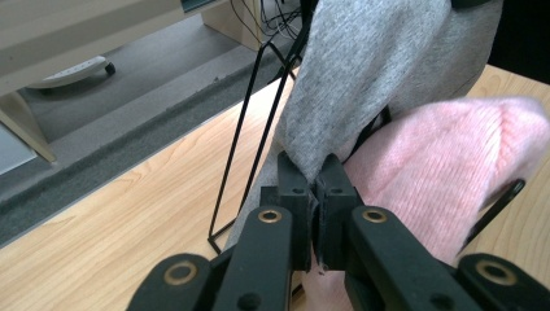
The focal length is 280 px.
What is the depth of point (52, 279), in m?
0.273
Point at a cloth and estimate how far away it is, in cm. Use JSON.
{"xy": [440, 160], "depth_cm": 10.3}
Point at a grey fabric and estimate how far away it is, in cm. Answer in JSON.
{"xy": [397, 51], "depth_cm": 9.7}
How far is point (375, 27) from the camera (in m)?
0.086
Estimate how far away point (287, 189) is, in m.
0.083
